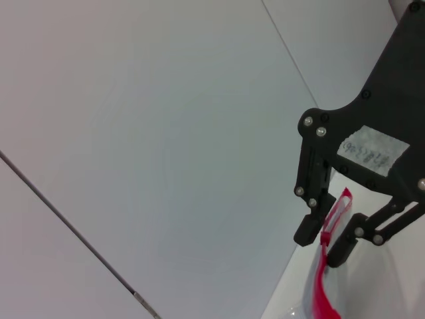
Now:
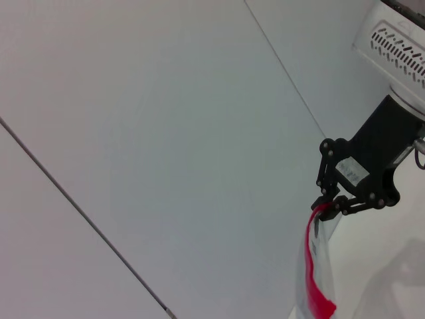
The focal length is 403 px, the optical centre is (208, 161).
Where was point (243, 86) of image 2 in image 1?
[223, 31]
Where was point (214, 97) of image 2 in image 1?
[188, 43]
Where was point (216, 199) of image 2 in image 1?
[192, 164]
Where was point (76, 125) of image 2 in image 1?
[11, 69]
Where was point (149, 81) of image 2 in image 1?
[108, 17]
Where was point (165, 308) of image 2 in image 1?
[133, 292]
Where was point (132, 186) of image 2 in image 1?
[89, 148]
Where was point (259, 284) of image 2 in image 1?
[241, 259]
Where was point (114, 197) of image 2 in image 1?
[66, 160]
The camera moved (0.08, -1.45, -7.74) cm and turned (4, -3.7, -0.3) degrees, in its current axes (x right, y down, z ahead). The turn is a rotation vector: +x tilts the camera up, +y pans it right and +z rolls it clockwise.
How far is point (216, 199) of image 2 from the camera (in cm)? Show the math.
In image 1: (192, 164)
Lens distortion: small
With the camera's turn undone = (192, 164) rotated by (-4, 3.7, 0.3) degrees = (218, 192)
Shift in y = 192 - 199 = -7 px, too small to triangulate
Depth ≈ 52.1 cm
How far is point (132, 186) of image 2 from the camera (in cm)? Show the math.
In image 1: (89, 148)
Lens distortion: small
With the camera's turn undone = (89, 148) rotated by (-4, 3.7, 0.3) degrees = (117, 176)
Shift in x = 117 - 132 = -15 px
Pixels from centre = 117 - 208 = -91 px
Depth = (focal length × move right - pixels from centre × move ahead) / shift = (403 × 0.08 - (-91) × (-7.74)) / (-15) = (32.24 - 704.34) / (-15) = -672.1 / (-15) = 44.8 cm
